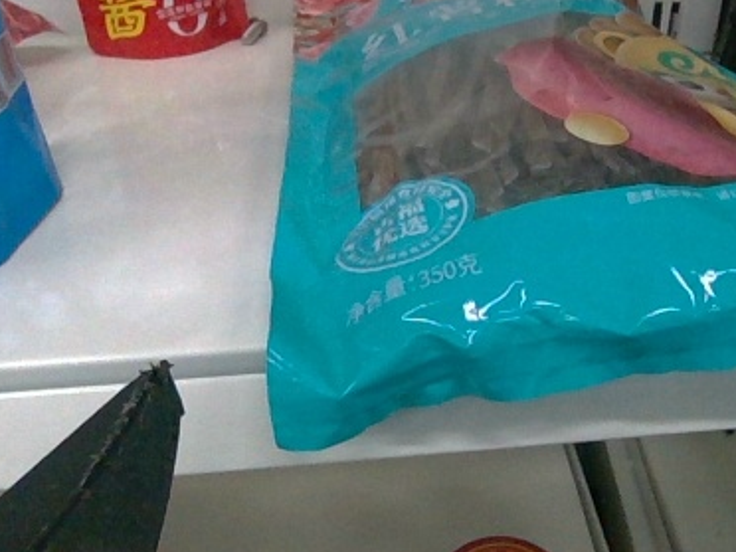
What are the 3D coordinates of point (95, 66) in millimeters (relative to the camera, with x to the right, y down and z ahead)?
(-152, -119, 452)

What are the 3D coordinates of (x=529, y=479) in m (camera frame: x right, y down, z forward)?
(0.117, 0.147, 0.576)

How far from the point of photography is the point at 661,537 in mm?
521

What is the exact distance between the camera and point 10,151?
284mm

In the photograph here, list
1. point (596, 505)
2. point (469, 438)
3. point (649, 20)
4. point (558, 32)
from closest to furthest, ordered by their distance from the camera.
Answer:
point (469, 438) < point (558, 32) < point (649, 20) < point (596, 505)

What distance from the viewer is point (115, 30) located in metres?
0.45

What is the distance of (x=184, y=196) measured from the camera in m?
0.31

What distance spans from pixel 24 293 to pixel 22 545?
7.95 inches

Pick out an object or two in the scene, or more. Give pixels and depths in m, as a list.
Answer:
- teal snack bag (570, 204): 0.210 m

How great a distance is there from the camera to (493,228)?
211 millimetres

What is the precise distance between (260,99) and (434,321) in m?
0.23

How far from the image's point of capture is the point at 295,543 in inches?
21.20

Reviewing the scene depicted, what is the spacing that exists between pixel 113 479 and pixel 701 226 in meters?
0.16

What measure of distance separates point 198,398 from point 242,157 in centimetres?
14.1

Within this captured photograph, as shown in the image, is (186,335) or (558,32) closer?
(186,335)

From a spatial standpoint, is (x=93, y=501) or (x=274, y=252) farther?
(x=274, y=252)

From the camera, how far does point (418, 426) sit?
0.21 m

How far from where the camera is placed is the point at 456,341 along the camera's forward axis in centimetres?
18.8
